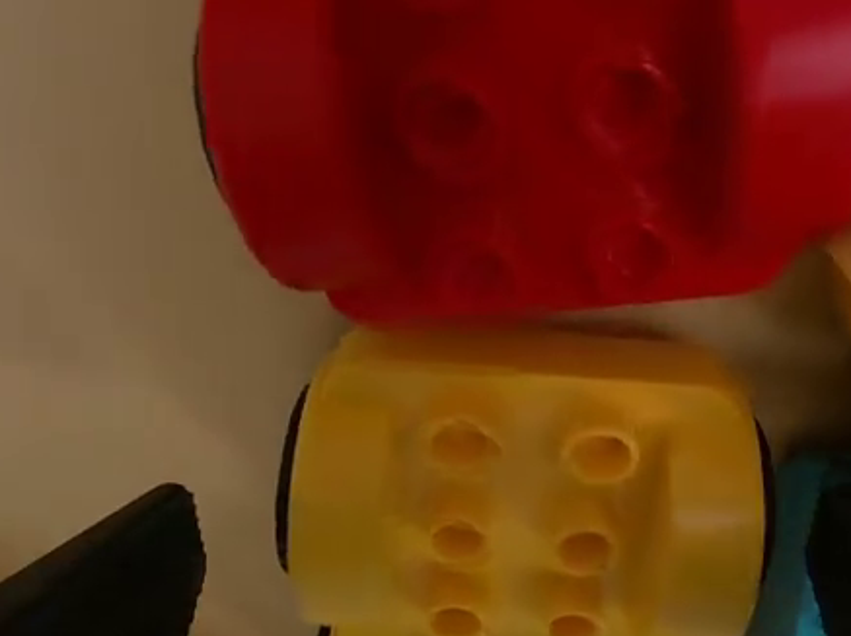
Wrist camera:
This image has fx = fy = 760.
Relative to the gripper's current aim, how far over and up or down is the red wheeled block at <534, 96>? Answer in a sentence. In the plane perpendicular to the gripper's axis, the tool must move to align with the red wheeled block at <534, 96> by 2 mm to the right and 55 mm up.
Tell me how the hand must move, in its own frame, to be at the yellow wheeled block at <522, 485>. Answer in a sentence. Using the gripper's own axes, the move from the fingertips to the yellow wheeled block at <522, 485> is 2 mm to the right, 8 mm up and 2 mm back.
